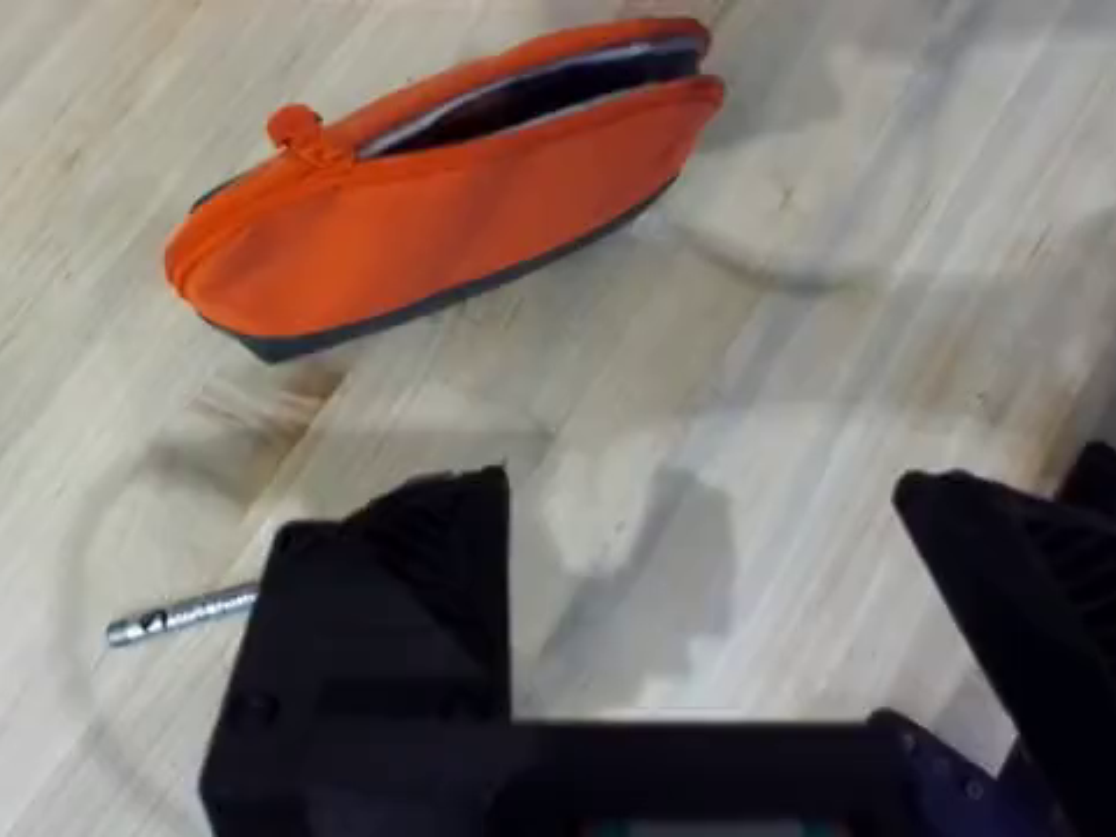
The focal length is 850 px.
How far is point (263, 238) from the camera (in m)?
0.289
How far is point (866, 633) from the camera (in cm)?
39.9
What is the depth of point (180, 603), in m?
0.348
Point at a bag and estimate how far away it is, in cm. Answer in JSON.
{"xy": [417, 198], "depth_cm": 28.7}
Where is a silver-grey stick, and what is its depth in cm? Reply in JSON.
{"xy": [231, 601], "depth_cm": 34.9}
